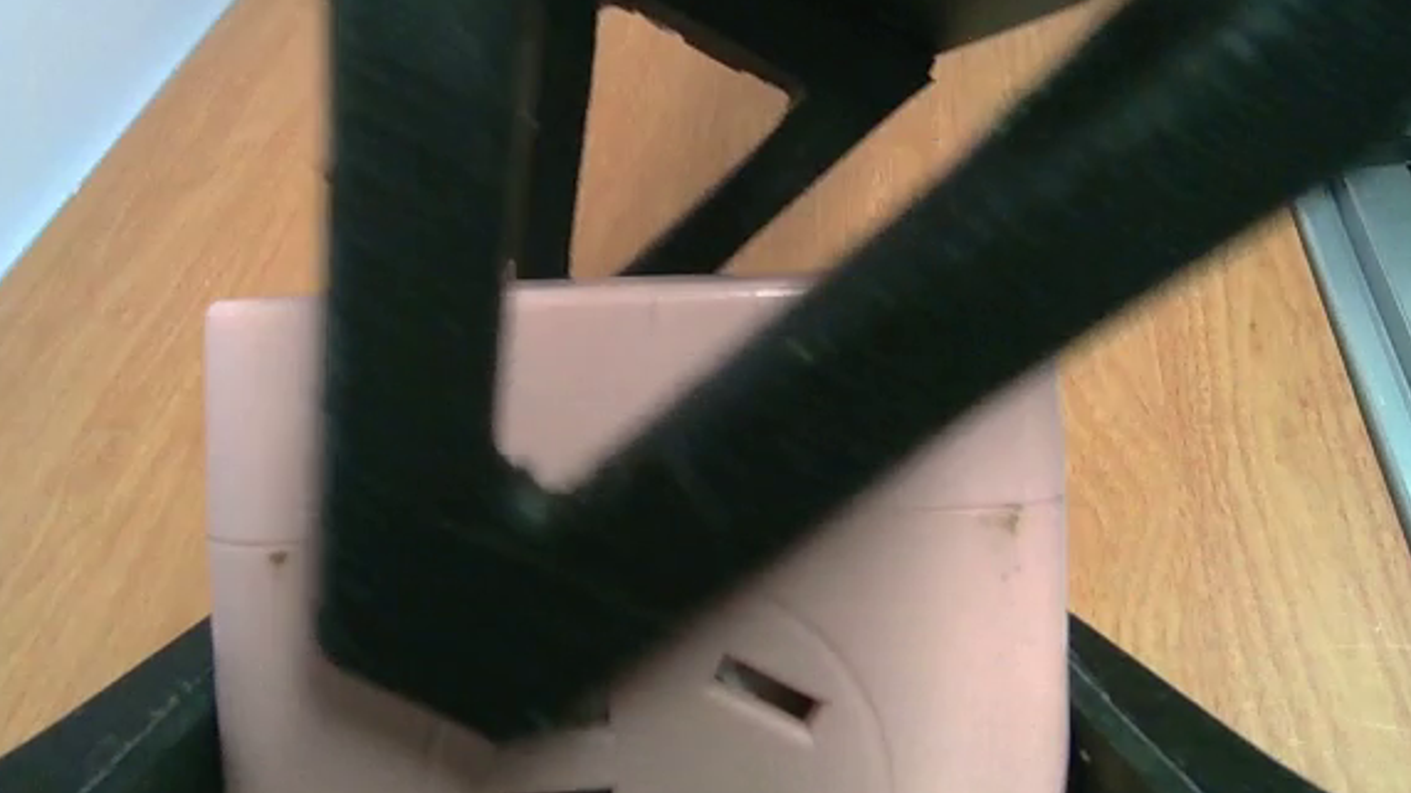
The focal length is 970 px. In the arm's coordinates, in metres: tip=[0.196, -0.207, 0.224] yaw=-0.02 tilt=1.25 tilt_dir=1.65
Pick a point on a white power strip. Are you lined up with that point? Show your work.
White power strip: at (856, 727)
Spot straight below the gripper: (653, 631)
Offset right in the image ≈ 0.020 m
Offset up in the image ≈ -0.019 m
Image right, in the arm's axes = (cos(yaw), sin(yaw)) = (cos(-0.02), sin(-0.02)) = (1.000, -0.020)
Image up, in the arm's axes = (-sin(yaw), cos(yaw)) = (0.020, 1.000)
Move = offset right * image right + offset up * image up = 0.020 * (1.000, -0.020) + (-0.019) * (0.020, 1.000) = (0.020, -0.019) m
Target = tip + move = (0.196, -0.207) + (0.020, -0.019) = (0.216, -0.226) m
Length of the move = sqrt(0.020^2 + (-0.019)^2) = 0.028 m
Lined up (within 0.02 m)? 0.028 >= 0.02, so no
